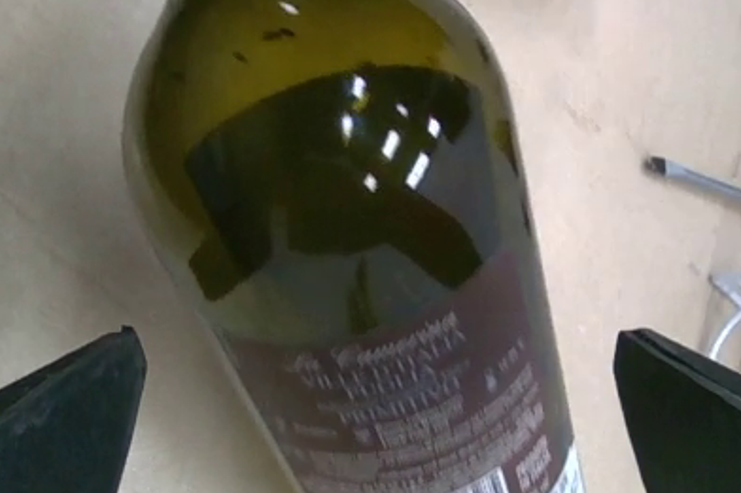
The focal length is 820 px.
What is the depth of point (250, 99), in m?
0.125
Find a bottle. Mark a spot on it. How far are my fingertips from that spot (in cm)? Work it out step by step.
Where the fingertips would meet: pixel (377, 344), depth ≈ 14.6 cm
Bottle: pixel (324, 165), depth ≈ 12.5 cm
Ahead = object depth - fingertip depth = 12.5 - 14.6 = -2.1 cm
Right of the fingertips ≈ -0.8 cm
Down from the fingertips ≈ -3.2 cm
Total distance = √(ahead² + right² + down²) = √((-2.1)² + (-0.8)² + (-3.2)²) = 3.9 cm
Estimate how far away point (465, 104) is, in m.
0.135
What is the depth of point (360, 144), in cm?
12.5
